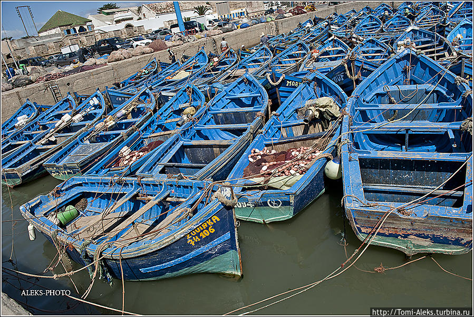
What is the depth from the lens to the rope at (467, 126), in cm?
648.0
